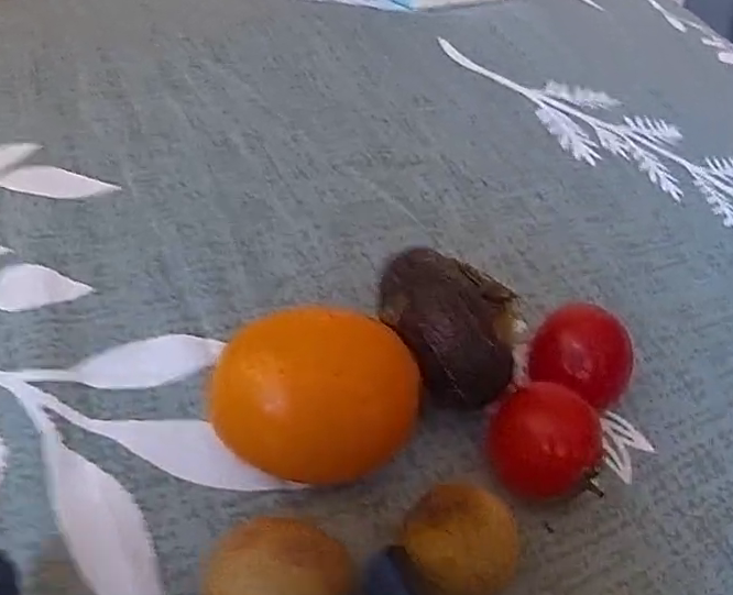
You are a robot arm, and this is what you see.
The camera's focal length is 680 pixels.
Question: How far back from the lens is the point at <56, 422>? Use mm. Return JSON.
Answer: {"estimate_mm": 140}

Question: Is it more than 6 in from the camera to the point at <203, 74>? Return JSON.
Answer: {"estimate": true}

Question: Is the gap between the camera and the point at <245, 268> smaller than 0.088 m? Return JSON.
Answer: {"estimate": false}

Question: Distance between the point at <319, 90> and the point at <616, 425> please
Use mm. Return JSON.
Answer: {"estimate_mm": 175}

